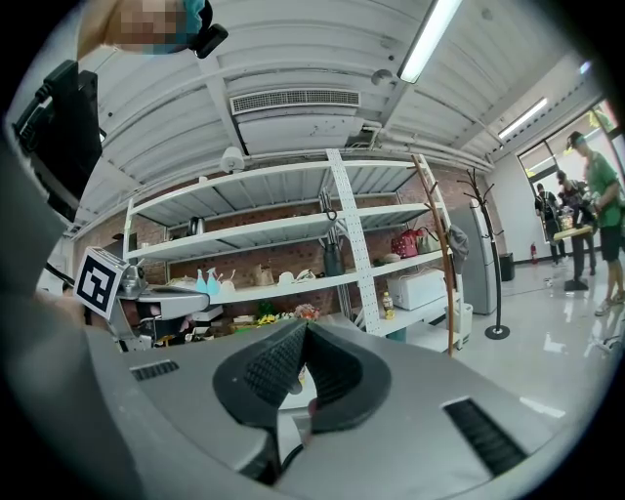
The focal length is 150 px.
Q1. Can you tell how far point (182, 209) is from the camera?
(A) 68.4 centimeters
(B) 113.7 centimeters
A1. B

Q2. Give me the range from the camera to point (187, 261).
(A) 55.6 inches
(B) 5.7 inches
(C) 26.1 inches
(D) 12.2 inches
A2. A

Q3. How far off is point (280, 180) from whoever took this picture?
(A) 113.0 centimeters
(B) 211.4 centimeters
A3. A

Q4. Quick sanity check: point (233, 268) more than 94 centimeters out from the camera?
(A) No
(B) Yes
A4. B

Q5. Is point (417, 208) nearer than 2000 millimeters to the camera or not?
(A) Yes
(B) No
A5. A

